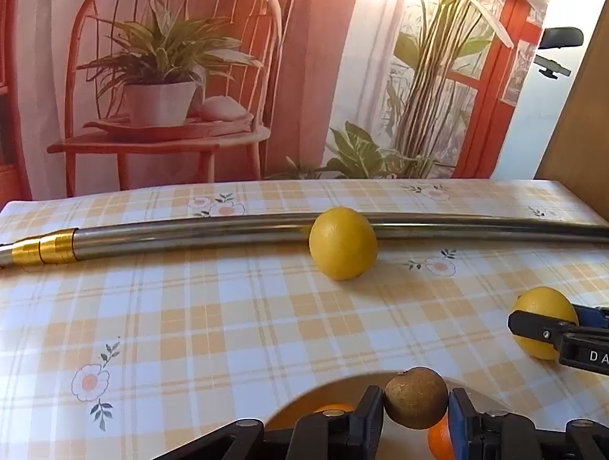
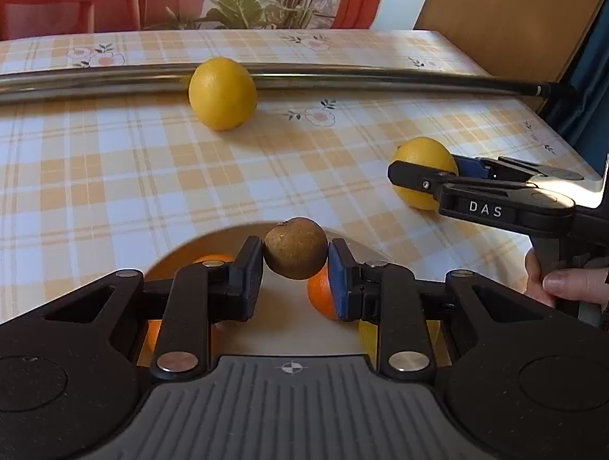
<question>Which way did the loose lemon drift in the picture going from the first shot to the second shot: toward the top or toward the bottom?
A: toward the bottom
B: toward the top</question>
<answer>B</answer>
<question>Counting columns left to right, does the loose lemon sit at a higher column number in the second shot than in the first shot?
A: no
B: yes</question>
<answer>A</answer>
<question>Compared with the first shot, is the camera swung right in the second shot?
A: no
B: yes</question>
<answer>B</answer>
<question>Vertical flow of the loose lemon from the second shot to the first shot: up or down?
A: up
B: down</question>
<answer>B</answer>
